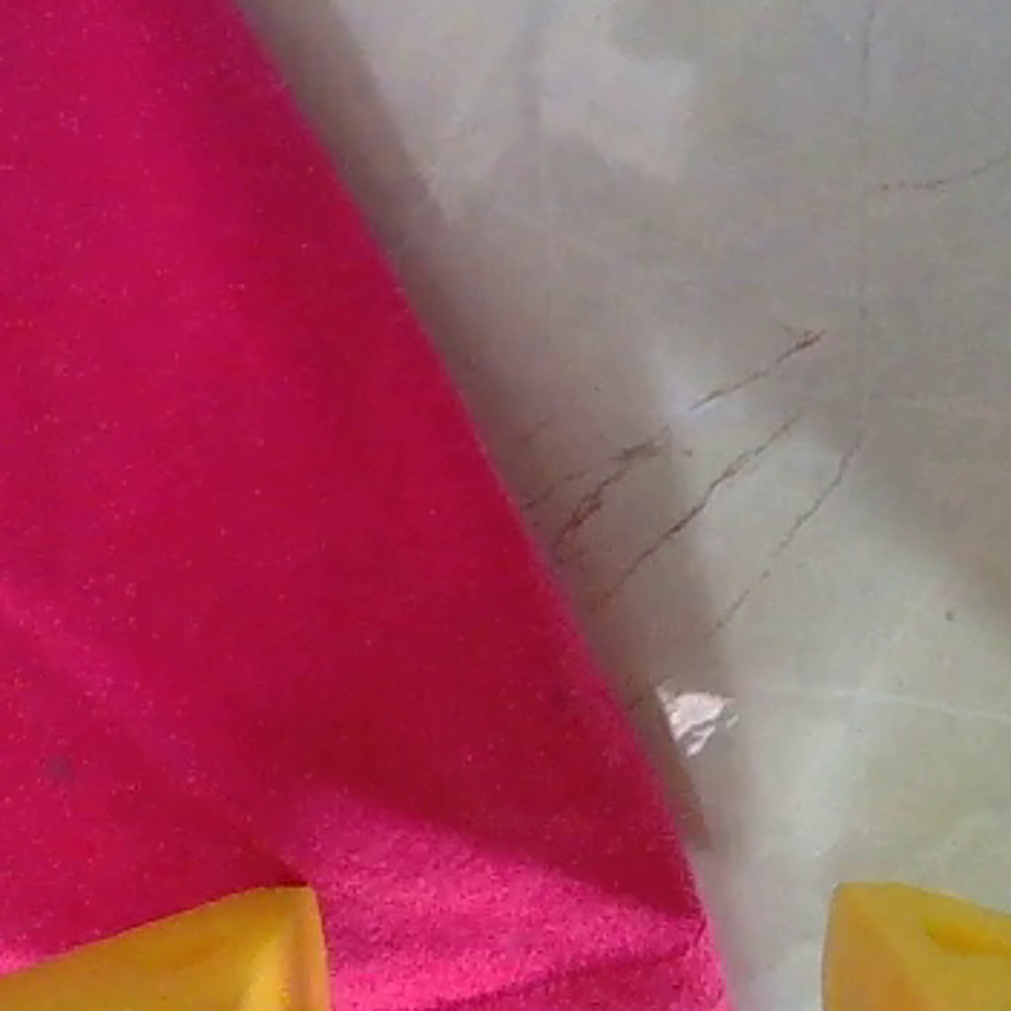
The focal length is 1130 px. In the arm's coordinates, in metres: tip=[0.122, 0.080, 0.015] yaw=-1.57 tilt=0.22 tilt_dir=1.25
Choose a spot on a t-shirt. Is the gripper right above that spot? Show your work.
T-shirt: at (21, 544)
Where the gripper would land: (580, 908)
Gap right in the picture ≈ -0.046 m
Gap up in the picture ≈ 0.032 m
Picture right, in the arm's axes = (cos(yaw), sin(yaw)) = (cos(-1.57), sin(-1.57)) = (0.001, -1.000)
Picture up, in the arm's axes = (-sin(yaw), cos(yaw)) = (1.000, 0.001)
Move = gap right · picture right + gap up · picture up = -0.046 · (0.001, -1.000) + 0.032 · (1.000, 0.001) = (0.032, 0.046) m
New position = tip + move = (0.122, 0.080) + (0.032, 0.046) = (0.154, 0.126) m
Distance to move = √(0.032² + 0.046²) = 0.056 m
Lined up (within 0.02 m)? 0.056 ≥ 0.02, so no
